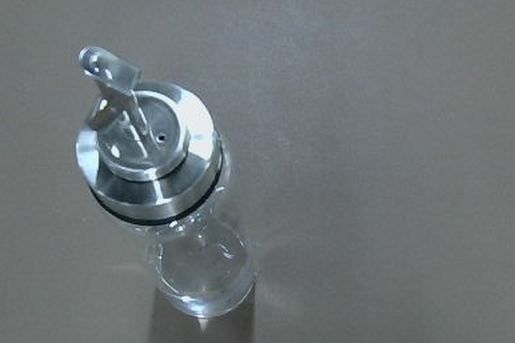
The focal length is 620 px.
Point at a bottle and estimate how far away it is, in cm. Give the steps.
Position in the image: (151, 152)
Opposite edges: (103, 206), (224, 146)
Apparent span = sqrt((224 - 103)^2 + (206 - 146)^2) = 135 px
True span ≈ 5.0 cm
Depth = focal length * true span / apparent span = 620 * 5.0 / 135 = 23.0 cm
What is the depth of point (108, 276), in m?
0.38
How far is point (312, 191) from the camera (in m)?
0.39
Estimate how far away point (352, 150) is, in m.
0.40
